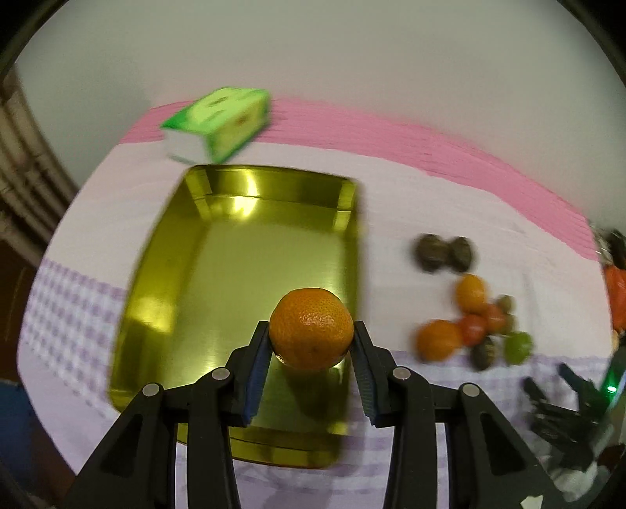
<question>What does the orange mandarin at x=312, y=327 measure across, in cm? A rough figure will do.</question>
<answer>4</answer>
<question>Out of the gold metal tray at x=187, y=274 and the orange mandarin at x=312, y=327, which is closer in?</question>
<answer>orange mandarin</answer>
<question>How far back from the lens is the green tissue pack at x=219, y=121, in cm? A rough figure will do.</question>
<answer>24</answer>
